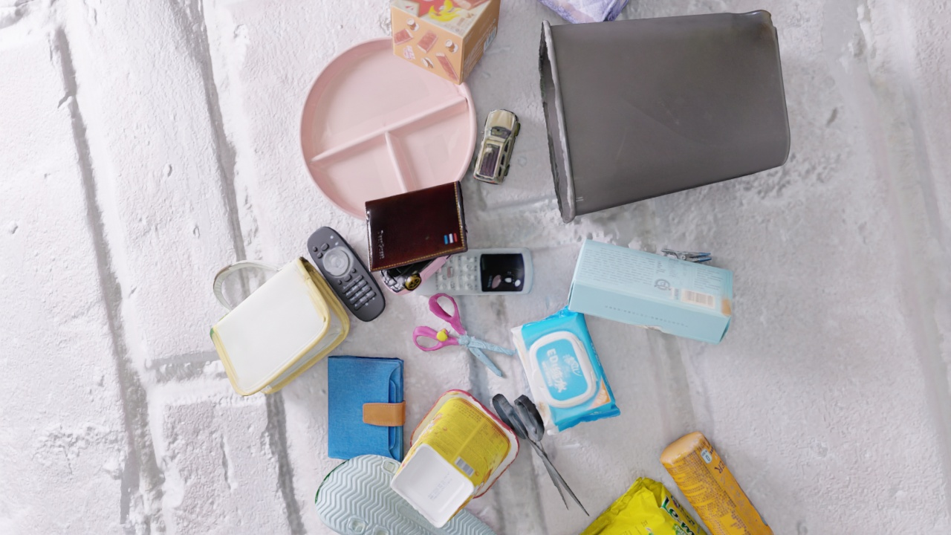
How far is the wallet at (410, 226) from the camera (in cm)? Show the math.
Opposite edges: (367, 238), (464, 216)
Actual size across the view ≈ 11.7 cm
Apparent size = √((464 − 367)² + (238 − 216)²) = 99 px
Focal length ≈ 680 px
Depth = focal length × actual size / apparent size = 680 × 11.7 / 99 = 80.4 cm
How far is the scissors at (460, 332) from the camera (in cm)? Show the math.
Opposite edges: (412, 333), (503, 376)
Actual size across the view ≈ 12.4 cm
Apparent size = √((503 − 412)² + (376 − 333)²) = 101 px
Depth = focal length × actual size / apparent size = 680 × 12.4 / 101 = 83.5 cm
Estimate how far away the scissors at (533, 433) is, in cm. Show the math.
Opposite edges: (499, 393), (589, 515)
Actual size across the view ≈ 17.9 cm
Apparent size = √((589 − 499)² + (515 − 393)²) = 152 px
Depth = focal length × actual size / apparent size = 680 × 17.9 / 152 = 80.1 cm
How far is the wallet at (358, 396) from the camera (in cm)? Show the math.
Opposite edges: (347, 355), (347, 460)
Actual size across the view ≈ 13.2 cm
Apparent size = 460 − 355 = 105 px
Depth = focal length × actual size / apparent size = 680 × 13.2 / 105 = 85.5 cm
